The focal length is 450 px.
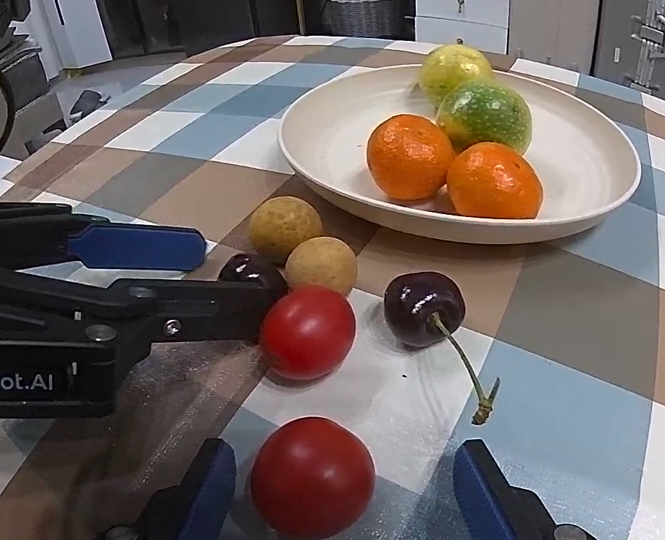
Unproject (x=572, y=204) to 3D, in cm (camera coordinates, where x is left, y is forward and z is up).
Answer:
(-13.1, 22.2, 4.1)

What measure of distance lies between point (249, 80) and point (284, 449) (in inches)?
16.03

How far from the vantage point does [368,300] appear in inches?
7.33

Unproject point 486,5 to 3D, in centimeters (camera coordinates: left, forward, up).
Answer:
(-58.1, 146.6, 106.2)

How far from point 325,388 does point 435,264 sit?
79mm

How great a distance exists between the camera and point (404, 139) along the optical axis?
8.29 inches

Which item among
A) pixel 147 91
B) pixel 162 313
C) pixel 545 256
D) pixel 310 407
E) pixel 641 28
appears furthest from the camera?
pixel 641 28

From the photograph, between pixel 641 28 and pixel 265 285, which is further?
pixel 641 28

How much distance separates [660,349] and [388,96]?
0.25 meters

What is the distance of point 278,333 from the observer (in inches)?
5.61

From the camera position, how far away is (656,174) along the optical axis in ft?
0.83

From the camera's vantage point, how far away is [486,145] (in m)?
0.20

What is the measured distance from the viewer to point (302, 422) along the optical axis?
0.389 feet

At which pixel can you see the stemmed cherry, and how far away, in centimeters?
(424, 309), 15.5 centimeters

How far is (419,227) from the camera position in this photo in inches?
7.41

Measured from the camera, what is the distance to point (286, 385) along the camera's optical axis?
16.0 cm

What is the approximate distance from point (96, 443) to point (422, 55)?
1.501ft

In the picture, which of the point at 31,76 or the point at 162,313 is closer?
the point at 162,313
